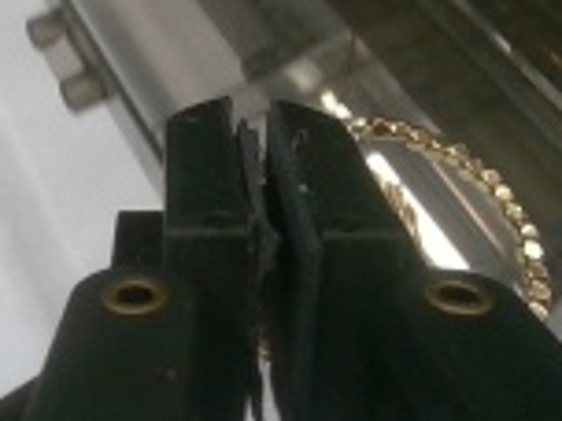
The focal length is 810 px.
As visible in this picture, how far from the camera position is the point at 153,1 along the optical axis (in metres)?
0.340

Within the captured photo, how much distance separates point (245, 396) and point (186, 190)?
0.072 feet

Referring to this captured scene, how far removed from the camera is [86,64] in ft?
0.702

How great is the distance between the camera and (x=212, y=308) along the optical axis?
0.080m

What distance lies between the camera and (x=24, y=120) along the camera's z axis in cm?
30.4

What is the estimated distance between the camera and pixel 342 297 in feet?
0.259

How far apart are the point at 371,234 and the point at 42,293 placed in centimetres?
21.3

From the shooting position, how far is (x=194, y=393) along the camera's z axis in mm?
63

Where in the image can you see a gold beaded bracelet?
[486,179]

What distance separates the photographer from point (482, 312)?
74 millimetres

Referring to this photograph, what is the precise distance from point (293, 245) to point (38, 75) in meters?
0.259

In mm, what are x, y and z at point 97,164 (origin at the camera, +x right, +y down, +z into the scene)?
(-69, -17, 297)

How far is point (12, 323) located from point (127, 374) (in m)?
0.217

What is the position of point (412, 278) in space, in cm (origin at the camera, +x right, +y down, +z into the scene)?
(1.2, 0.6, 7.8)

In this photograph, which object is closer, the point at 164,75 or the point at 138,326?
the point at 138,326

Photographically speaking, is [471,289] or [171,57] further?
[171,57]

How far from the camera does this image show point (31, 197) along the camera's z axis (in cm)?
28.7

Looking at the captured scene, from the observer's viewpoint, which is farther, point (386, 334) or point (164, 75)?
point (164, 75)
